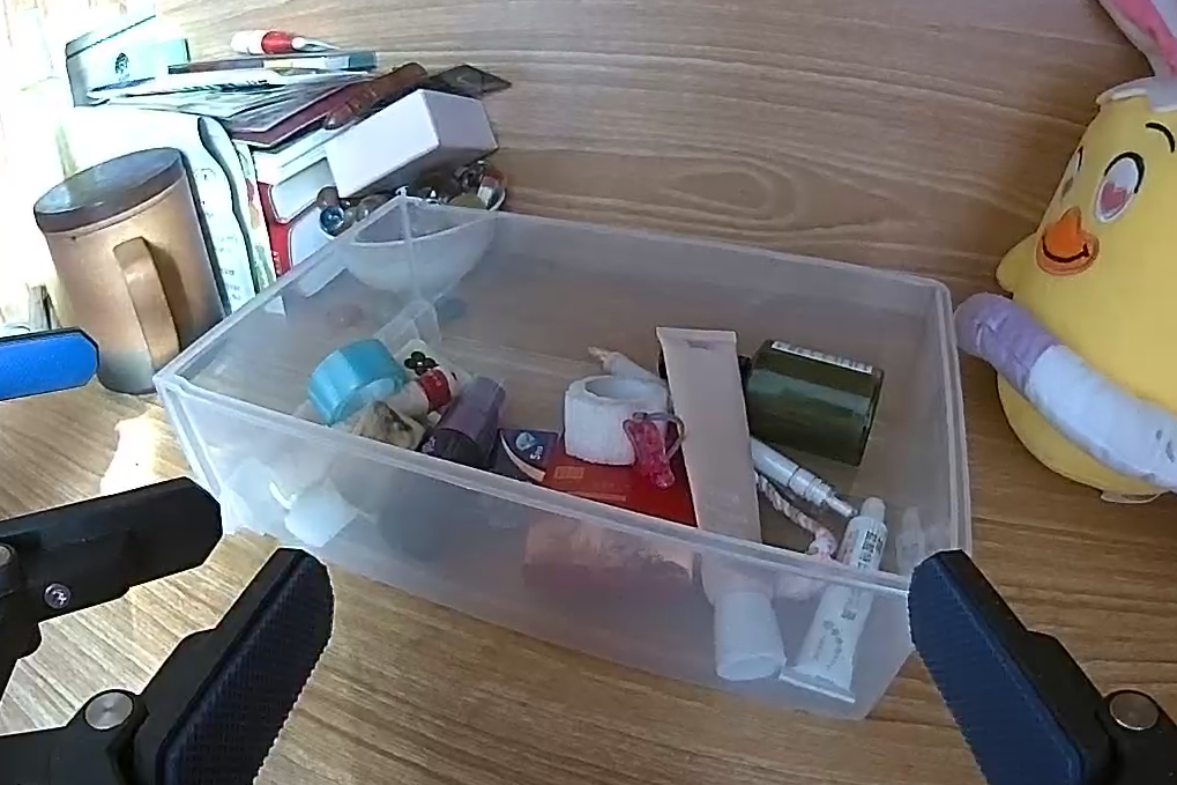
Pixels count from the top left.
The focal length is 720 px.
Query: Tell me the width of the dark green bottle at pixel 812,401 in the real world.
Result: Probably around 5.2 centimeters.
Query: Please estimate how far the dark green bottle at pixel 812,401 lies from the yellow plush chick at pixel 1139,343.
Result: About 12.9 centimeters apart.
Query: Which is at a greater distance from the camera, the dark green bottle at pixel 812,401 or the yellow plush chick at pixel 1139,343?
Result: The dark green bottle, I'd say.
